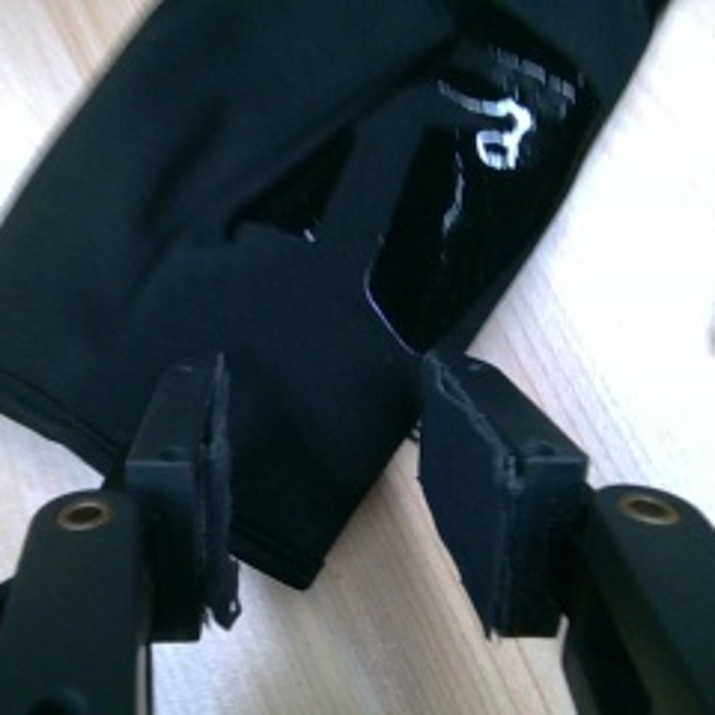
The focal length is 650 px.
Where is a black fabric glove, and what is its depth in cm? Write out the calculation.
Location: (296, 189)
Endpoints: (101, 81), (486, 308)
Size in pixels = √((486 − 101)² + (308 − 81)²) = 447 px
Physical size ≈ 9.1 cm
Distance = focal length × physical size / size in pixels = 650 × 9.1 / 447 = 13.2 cm
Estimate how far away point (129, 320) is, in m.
0.123
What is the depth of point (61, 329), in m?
0.126
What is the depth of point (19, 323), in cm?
12.7
